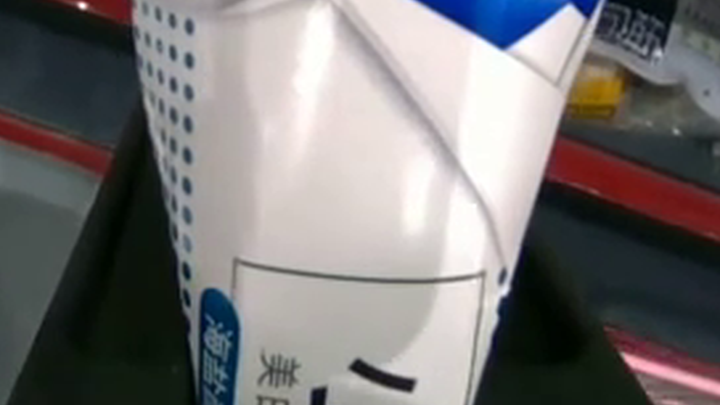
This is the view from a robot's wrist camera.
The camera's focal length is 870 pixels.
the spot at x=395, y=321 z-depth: 7 centimeters
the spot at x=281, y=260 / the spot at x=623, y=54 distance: 64 centimeters
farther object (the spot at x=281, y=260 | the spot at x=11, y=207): the spot at x=11, y=207
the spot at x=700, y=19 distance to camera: 69 centimeters
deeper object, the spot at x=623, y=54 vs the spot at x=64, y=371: the spot at x=623, y=54
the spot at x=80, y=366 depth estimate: 8 centimeters
